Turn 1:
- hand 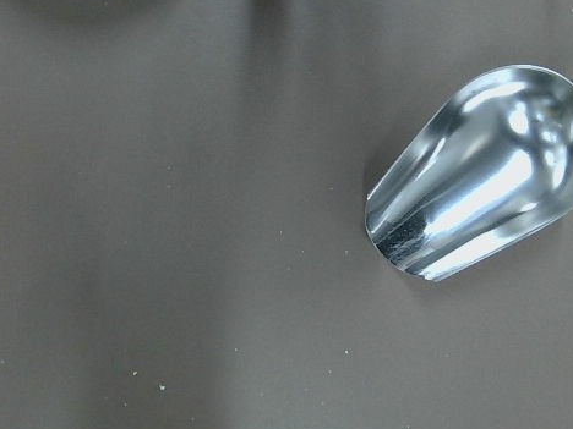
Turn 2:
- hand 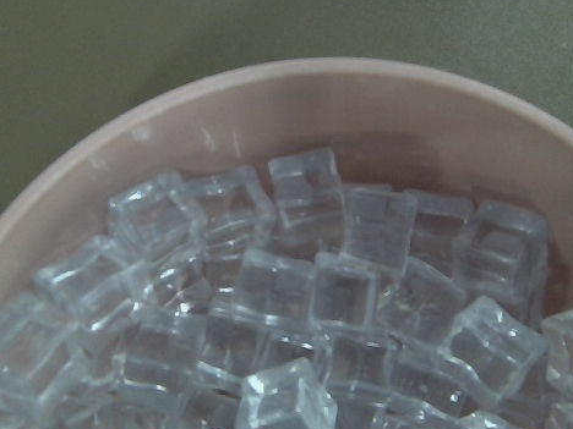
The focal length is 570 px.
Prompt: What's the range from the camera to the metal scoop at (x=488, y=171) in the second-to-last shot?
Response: 34.2 cm

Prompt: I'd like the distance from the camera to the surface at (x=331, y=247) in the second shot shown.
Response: 17.8 cm

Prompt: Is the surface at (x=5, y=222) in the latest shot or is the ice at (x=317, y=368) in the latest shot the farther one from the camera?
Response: the ice at (x=317, y=368) in the latest shot

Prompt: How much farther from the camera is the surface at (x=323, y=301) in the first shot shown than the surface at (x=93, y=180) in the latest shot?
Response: 21.8 cm

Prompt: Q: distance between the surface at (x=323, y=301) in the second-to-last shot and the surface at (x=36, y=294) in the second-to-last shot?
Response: 18.0 cm

